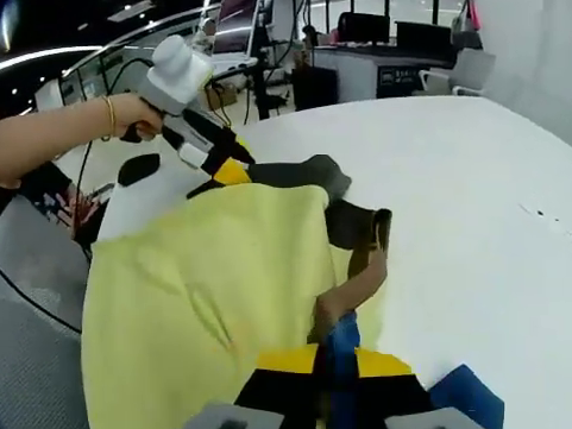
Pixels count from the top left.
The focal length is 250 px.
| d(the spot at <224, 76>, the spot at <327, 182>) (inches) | 16.3 |
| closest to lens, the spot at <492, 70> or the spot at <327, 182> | spot at <327, 182> |
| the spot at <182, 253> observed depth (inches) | 9.6 |
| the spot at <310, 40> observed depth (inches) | 122.1 |
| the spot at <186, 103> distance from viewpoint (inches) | 9.3 |
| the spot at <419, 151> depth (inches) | 13.7 |
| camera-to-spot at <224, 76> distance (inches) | 19.4 |
